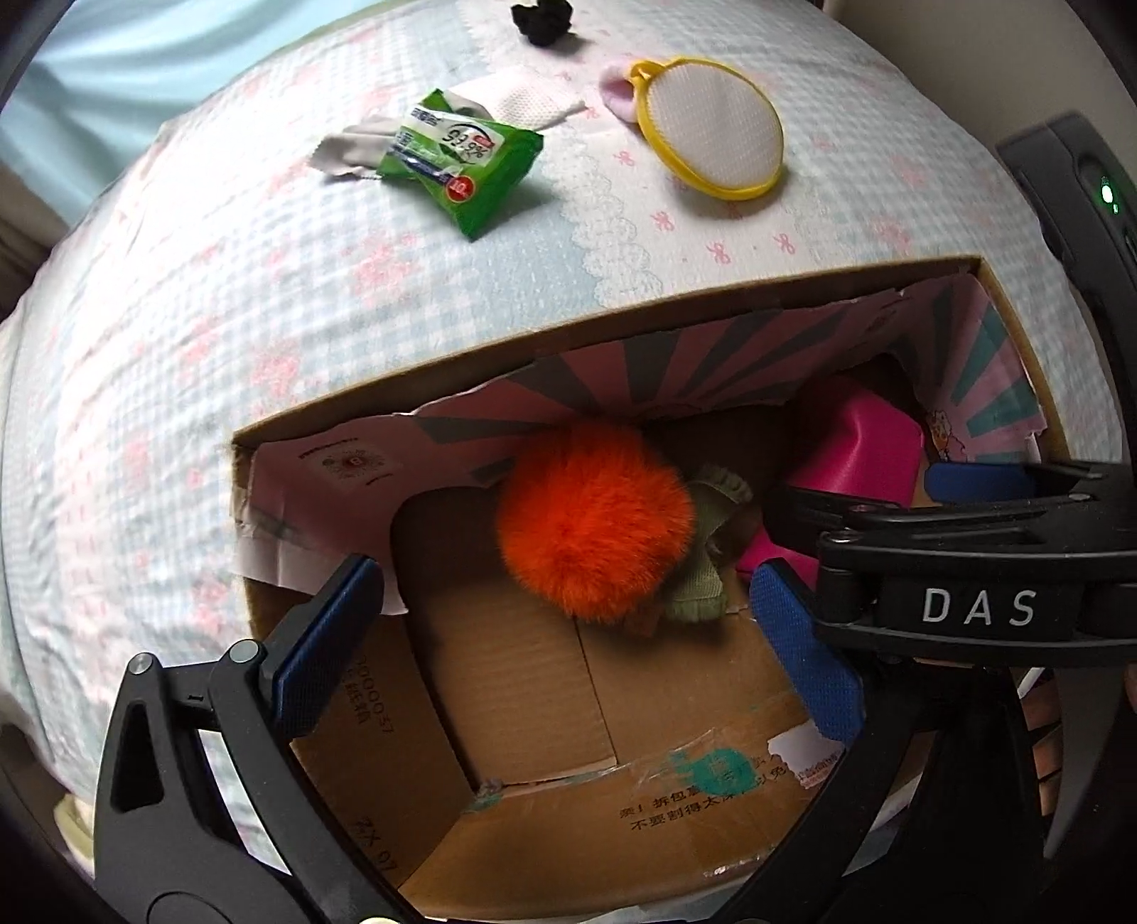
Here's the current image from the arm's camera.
Question: Destination is the green wipes packet. Moving the orange pom-pom there: closer to the camera or farther from the camera?
Answer: farther

Question: With the gripper fingers opening to 1 inch, is the orange pom-pom too wide to fit between them? (yes/no)
Answer: yes

Question: Looking at the picture, is the orange pom-pom down or up from the green wipes packet? Just say which.
Answer: down

